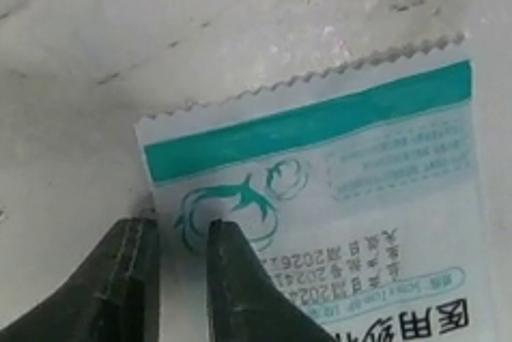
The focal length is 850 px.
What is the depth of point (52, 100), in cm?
14.2
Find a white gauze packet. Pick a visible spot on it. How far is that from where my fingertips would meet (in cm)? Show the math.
Where the fingertips would meet: at (180, 243), depth ≈ 14.9 cm
White gauze packet: at (343, 171), depth ≈ 15.4 cm
Forward = object depth − fingertip depth = 15.4 − 14.9 = 0.5 cm
Right of the fingertips ≈ 3.0 cm
Down from the fingertips ≈ -1.3 cm
Distance = √(forward² + right² + down²) = √(0.5² + 3.0² + (-1.3)²) = 3.3 cm
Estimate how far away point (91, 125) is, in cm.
14.4
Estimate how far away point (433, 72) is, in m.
0.15
